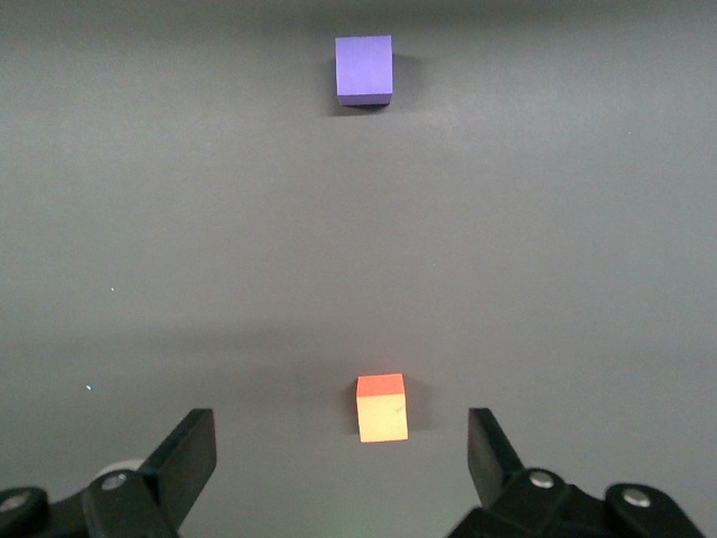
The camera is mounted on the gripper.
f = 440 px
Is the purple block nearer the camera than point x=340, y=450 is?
yes
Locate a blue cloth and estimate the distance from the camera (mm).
I can't spot any blue cloth.
